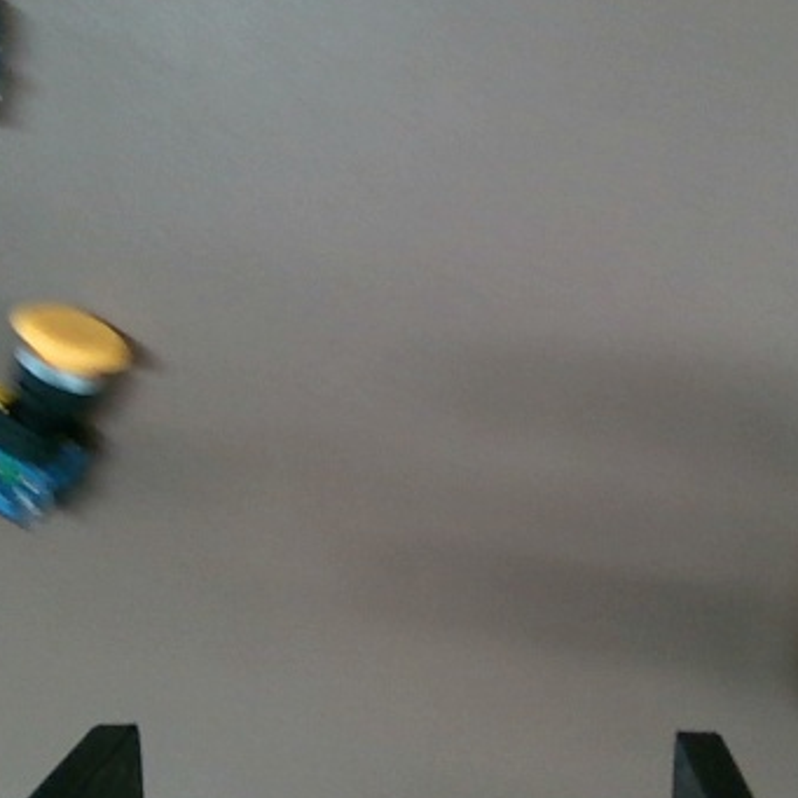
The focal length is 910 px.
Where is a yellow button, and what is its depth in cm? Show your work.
Position in the image: (66, 335)
Edge pixels: (11, 320), (130, 360)
Apparent size = sqrt((130 - 11)^2 + (360 - 320)^2) = 126 px
True size: about 4.4 cm
Depth = focal length * true size / apparent size = 910 * 4.4 / 126 = 31.8 cm
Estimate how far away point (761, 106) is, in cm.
32.4
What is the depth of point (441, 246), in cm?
34.2
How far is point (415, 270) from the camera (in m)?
0.344
